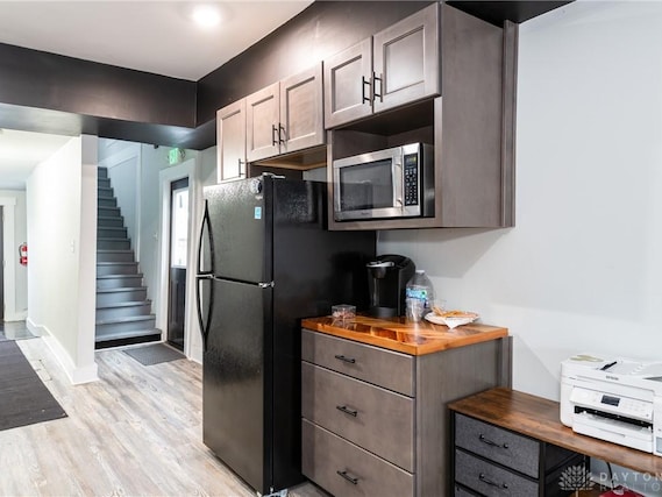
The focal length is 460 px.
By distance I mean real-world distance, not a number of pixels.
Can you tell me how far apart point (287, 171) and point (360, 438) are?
6.14 ft

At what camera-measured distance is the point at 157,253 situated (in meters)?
5.86

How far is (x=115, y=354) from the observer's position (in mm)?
5100

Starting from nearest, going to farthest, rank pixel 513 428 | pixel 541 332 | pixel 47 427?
pixel 513 428 → pixel 541 332 → pixel 47 427

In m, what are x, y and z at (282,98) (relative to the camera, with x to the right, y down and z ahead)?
(-0.28, -0.86, 2.63)

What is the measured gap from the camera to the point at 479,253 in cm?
226

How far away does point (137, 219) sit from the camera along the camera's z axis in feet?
21.4

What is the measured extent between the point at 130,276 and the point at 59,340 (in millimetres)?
1459

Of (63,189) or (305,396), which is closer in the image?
(305,396)

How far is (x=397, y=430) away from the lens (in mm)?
1877

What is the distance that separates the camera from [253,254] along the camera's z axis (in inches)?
92.0

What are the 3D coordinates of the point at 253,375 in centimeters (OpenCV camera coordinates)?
(-40, 65, 235)

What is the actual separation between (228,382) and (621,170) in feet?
7.02

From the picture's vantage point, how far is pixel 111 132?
3783 millimetres

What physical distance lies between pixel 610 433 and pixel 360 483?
3.37 feet

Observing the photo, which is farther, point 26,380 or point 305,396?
point 26,380

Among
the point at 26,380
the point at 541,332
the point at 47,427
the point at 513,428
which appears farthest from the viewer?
the point at 26,380

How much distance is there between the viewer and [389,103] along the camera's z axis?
201 centimetres

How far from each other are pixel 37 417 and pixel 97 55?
8.71ft

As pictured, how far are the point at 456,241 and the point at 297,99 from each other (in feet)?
3.78

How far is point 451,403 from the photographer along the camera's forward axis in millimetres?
1935

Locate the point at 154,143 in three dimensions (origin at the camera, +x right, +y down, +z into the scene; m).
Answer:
(-1.67, -0.99, 4.28)
